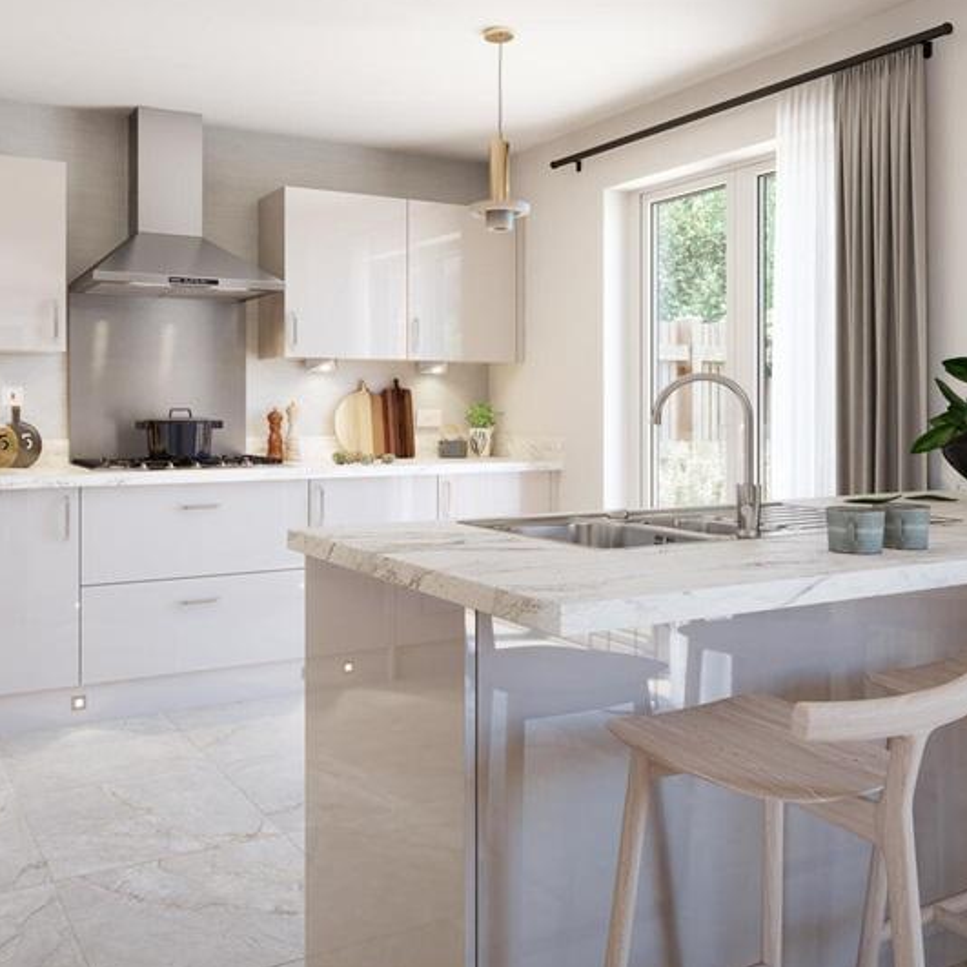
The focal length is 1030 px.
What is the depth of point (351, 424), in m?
4.988
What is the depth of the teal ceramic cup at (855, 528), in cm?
177.2
